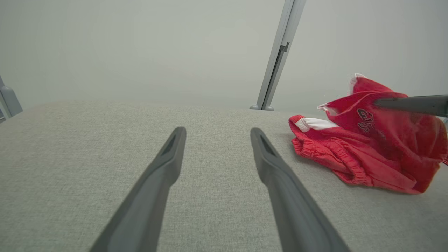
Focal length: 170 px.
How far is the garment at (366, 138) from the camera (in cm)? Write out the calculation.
Actual size ≈ 14.7 cm
Edges: (343, 180), (393, 92)
Apparent size = √((393 - 343)² + (180 - 92)²) = 101 px
Depth = focal length × actual size / apparent size = 170 × 14.7 / 101 = 24.7 cm
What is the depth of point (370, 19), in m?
0.59
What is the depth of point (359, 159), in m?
0.24
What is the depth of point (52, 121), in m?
0.28
